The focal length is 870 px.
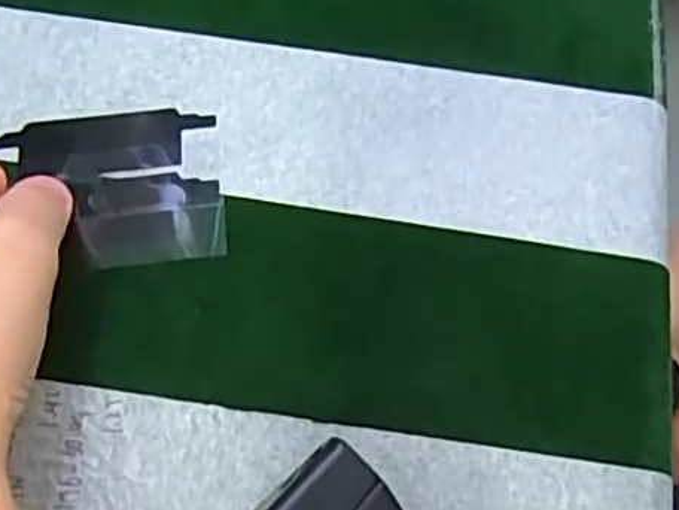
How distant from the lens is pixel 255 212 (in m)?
0.24

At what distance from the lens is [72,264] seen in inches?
9.20

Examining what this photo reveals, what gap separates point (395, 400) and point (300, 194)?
0.205 ft

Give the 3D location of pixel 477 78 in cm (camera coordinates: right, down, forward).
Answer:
(4.1, -5.2, 25.2)

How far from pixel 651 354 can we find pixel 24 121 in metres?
0.18

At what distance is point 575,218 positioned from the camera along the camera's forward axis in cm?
23.3

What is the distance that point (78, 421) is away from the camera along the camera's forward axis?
8.57 inches

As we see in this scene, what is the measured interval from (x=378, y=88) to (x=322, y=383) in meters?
0.09

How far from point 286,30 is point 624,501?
161 millimetres

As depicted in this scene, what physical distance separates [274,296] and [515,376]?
6.5 cm

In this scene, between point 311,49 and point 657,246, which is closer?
point 657,246

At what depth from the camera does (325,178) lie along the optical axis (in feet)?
0.79

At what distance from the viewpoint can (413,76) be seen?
0.25 meters

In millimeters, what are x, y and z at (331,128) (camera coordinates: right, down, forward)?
(-2, -36, 246)

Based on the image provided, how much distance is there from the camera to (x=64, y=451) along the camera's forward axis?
0.21 m

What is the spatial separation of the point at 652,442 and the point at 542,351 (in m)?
0.03

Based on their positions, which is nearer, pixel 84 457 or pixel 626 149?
pixel 84 457

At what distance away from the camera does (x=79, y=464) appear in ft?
0.70

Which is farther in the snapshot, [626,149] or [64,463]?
[626,149]

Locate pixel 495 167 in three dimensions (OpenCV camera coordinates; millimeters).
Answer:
(44, -24, 240)

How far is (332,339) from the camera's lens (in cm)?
22.1
